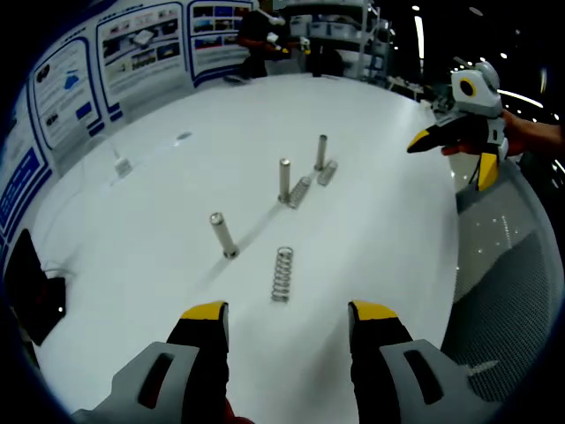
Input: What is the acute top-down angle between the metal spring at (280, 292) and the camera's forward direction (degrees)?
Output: 7
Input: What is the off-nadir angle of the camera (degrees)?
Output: 42
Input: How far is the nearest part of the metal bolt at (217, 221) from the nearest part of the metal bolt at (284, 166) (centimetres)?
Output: 8.2
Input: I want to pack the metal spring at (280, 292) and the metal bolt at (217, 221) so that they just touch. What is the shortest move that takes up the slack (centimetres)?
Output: 4.0
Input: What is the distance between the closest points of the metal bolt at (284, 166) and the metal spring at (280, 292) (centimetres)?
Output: 6.5
